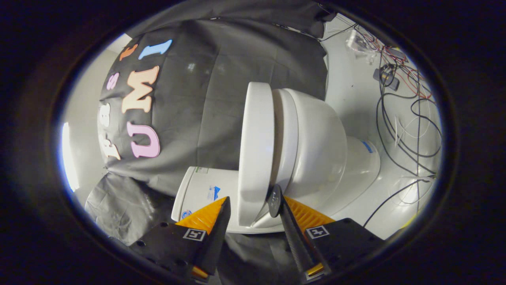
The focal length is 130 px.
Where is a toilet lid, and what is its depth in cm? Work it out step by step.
Pixel: (257, 135)
Edges: (240, 153), (272, 156)
Span in the image = √((272 - 240)² + (156 - 153)²) = 32 px
True span ≈ 3.4 cm
Distance from the camera = focal length × true span / span in the image = 130 × 3.4 / 32 = 13.8 cm
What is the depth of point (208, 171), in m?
0.57
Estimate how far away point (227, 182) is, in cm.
52.3
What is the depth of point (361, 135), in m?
0.38
